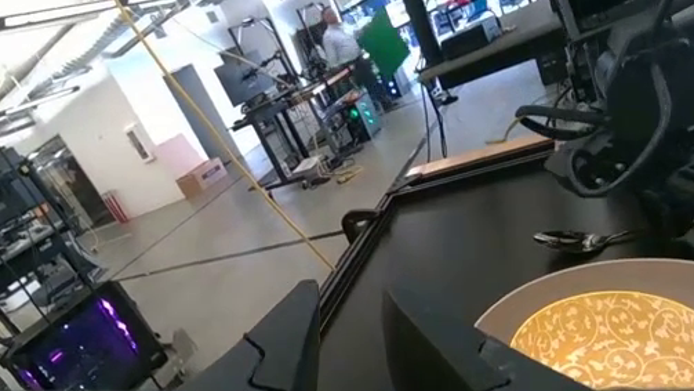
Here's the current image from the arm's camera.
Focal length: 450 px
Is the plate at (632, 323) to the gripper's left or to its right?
right
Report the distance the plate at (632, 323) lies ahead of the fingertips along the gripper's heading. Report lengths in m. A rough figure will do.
0.17 m
